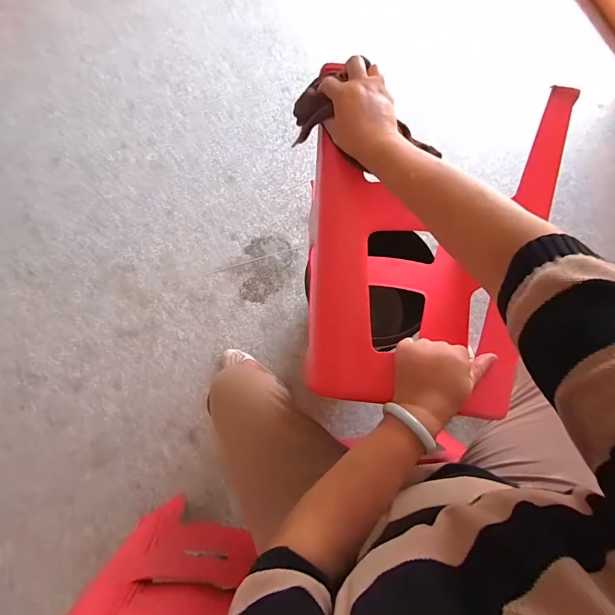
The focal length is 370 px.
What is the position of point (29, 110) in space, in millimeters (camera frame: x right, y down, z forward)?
(-1040, -740, 1378)

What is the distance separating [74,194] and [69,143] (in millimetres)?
203

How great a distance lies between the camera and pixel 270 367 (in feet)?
3.548

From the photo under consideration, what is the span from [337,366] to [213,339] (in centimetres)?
71.5

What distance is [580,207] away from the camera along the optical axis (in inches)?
49.24

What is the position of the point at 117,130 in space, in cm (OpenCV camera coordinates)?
(-69.0, -64.0, 133.2)

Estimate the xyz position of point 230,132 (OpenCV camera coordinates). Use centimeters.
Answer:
(-28.3, -64.6, 135.1)

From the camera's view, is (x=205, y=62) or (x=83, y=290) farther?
(x=205, y=62)

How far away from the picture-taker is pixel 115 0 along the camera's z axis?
1502mm

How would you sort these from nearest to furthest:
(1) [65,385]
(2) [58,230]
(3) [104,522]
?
(3) [104,522]
(1) [65,385]
(2) [58,230]

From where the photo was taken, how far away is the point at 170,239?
123.3 cm

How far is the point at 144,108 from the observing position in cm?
136.1

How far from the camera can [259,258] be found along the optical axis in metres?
1.210

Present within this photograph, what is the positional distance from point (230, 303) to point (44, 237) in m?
0.653

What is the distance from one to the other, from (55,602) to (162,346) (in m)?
0.675

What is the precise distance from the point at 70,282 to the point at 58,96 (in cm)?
76.5

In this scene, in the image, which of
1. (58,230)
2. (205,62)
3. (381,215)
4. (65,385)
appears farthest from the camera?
(205,62)

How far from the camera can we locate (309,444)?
22.65 inches

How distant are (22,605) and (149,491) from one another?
0.410 meters

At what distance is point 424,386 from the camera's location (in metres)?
0.436

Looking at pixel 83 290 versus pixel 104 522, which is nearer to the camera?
pixel 104 522

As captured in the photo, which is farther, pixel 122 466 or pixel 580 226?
pixel 580 226

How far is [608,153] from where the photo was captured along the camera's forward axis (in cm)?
128.0
